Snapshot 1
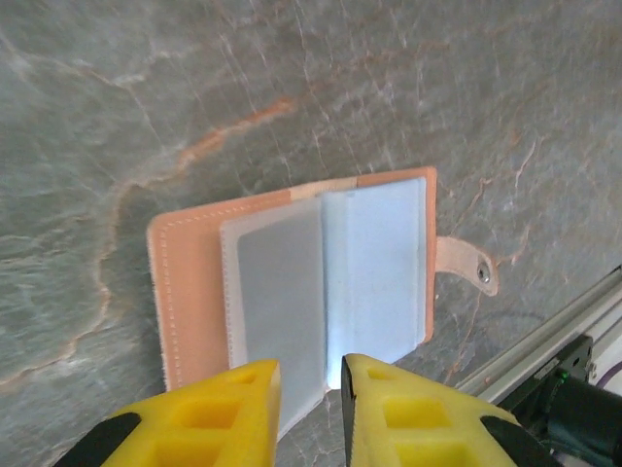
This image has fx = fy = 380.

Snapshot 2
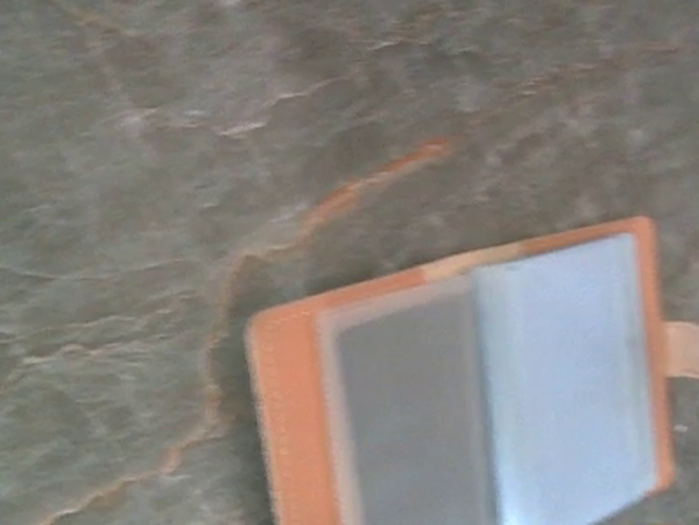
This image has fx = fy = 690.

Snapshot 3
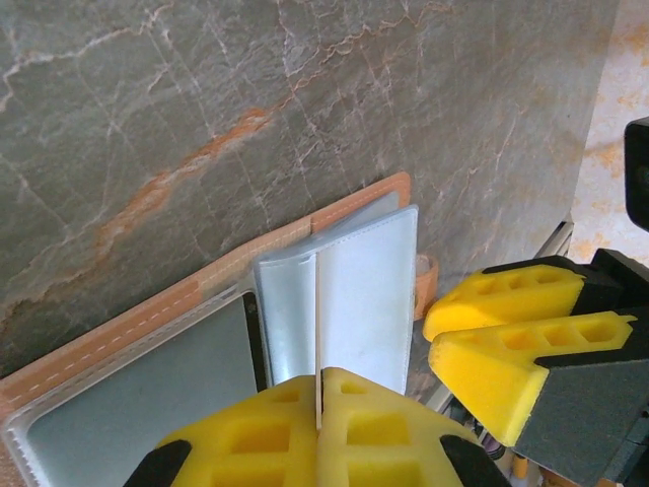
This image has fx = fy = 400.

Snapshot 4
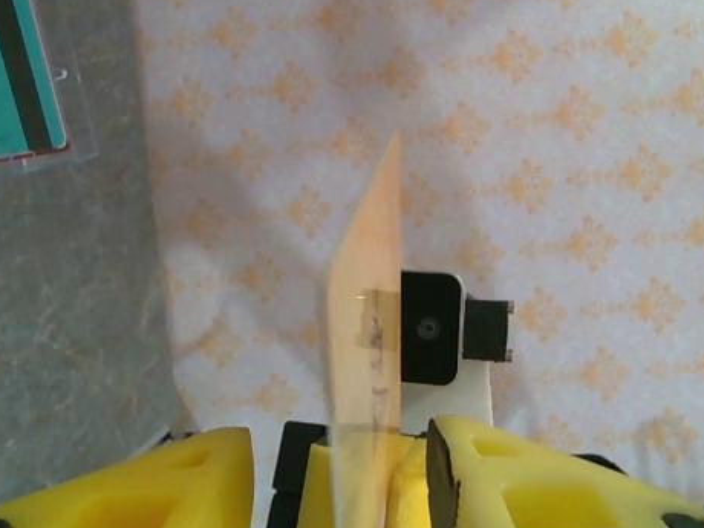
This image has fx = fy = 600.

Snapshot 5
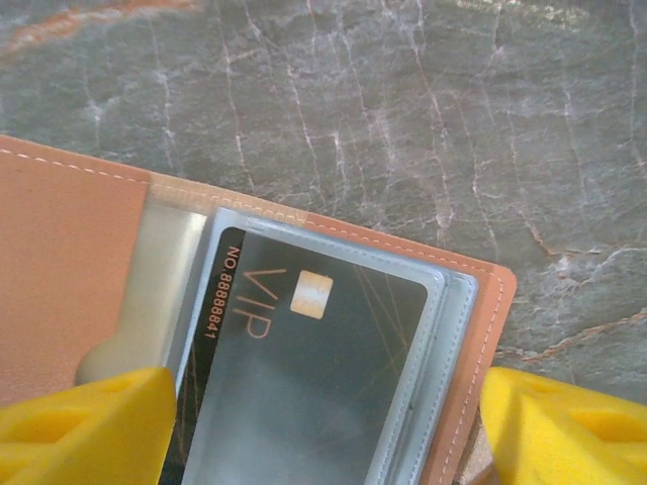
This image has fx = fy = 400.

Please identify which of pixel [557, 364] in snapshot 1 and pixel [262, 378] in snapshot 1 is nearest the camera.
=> pixel [262, 378] in snapshot 1
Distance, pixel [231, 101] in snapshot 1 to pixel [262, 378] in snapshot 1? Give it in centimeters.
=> 10.2 cm
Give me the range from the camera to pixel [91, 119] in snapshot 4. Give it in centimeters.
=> 53.3 cm
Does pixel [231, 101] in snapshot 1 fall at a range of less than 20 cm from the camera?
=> yes
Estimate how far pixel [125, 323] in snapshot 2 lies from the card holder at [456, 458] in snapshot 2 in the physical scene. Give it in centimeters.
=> 10.0 cm
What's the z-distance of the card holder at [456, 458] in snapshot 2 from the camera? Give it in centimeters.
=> 19.9 cm
